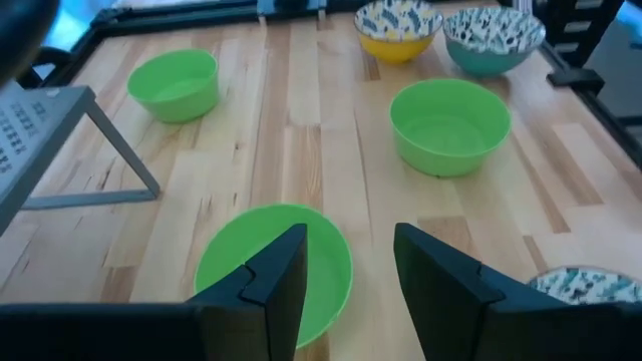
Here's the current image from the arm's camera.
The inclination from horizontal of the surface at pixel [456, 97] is 76°.
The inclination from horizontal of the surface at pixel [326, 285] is 10°.
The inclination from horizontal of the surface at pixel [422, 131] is 2°.
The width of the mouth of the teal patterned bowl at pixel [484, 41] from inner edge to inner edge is 11.5 cm.
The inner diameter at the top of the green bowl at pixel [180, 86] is 11.1 cm.
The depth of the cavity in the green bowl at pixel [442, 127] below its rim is 4.4 cm.
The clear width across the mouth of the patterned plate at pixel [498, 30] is 11.3 cm.
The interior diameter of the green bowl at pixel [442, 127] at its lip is 11.2 cm.
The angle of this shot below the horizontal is 51°.
